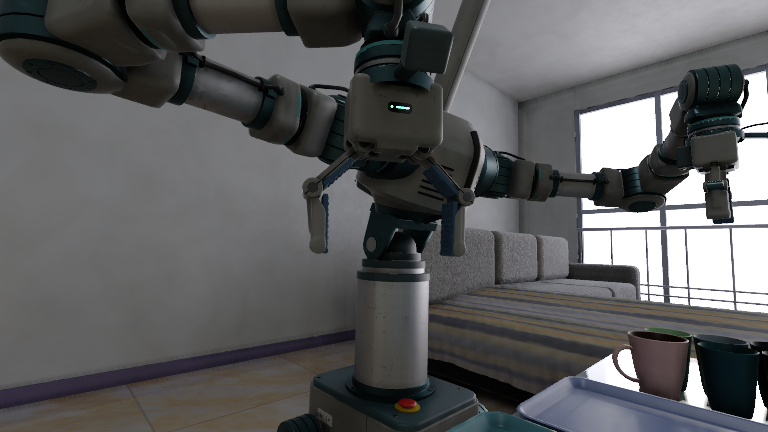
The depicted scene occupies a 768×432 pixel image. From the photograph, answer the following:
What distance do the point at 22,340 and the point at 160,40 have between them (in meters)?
1.956

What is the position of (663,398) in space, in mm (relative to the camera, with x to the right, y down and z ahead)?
(444, 290, 572)

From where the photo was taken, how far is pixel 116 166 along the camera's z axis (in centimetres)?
179.5

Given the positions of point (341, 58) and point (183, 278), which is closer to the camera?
point (183, 278)

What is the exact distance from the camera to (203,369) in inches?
79.11

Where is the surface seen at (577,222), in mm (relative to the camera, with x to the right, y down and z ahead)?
(2260, 76, 4207)

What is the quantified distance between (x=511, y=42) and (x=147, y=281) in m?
3.544

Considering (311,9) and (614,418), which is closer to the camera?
(311,9)

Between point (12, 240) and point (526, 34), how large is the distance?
3845 mm

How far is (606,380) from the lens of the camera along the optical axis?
0.699 metres

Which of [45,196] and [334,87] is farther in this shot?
[45,196]

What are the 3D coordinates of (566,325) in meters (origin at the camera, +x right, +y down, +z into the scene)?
(0.831, 0.498, 1.639)

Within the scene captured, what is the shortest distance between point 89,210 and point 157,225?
0.948ft

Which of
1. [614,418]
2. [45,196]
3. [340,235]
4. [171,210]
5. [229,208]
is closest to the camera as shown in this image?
[614,418]

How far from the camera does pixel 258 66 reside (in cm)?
233.6

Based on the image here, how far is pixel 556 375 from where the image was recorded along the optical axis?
1422 millimetres

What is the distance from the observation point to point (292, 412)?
151.4 centimetres

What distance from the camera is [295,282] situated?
244.1 centimetres

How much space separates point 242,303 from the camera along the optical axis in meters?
2.190

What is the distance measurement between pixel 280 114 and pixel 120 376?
1949mm

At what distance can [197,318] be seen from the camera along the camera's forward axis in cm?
201.4

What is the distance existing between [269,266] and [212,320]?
0.447m

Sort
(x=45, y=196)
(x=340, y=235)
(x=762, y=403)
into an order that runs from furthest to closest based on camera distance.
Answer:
(x=340, y=235) > (x=45, y=196) > (x=762, y=403)
